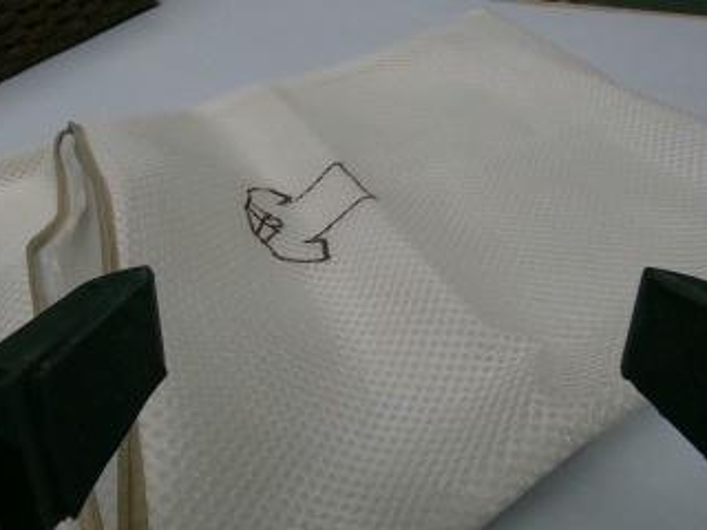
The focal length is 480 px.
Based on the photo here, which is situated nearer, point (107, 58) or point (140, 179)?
point (140, 179)

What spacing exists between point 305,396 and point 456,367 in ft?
0.169

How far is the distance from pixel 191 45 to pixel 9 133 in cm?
15.4

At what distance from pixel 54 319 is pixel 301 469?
92mm

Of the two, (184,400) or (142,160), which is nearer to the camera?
(184,400)

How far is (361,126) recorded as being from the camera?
0.896 feet

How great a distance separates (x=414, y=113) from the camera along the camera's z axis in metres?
0.281

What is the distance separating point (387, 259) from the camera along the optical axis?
0.194 metres

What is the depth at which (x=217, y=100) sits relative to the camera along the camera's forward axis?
1.003ft

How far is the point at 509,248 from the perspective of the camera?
20.5 cm

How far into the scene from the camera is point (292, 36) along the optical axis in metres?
0.389

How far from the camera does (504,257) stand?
0.661 ft

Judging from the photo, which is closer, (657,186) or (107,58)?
(657,186)

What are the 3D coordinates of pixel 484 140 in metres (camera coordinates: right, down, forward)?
(0.071, -0.067, 0.259)

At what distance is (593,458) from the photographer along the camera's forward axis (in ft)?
0.497

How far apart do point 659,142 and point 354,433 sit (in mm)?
210

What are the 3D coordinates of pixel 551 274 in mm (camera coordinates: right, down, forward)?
(80, 4, 195)
